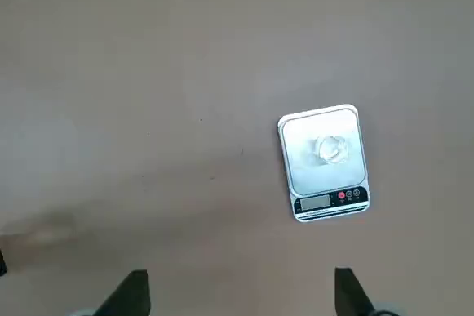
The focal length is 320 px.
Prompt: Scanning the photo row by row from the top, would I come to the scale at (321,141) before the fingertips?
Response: Yes.

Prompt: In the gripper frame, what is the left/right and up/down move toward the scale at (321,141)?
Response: It's 4.4 in right and 1.6 in up in the gripper's frame.

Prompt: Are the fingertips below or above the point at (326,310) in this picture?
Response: The fingertips appear above the point at (326,310) in the picture.

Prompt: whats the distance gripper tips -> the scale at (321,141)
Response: The scale lies roughly 16.9 in from the fingertips.

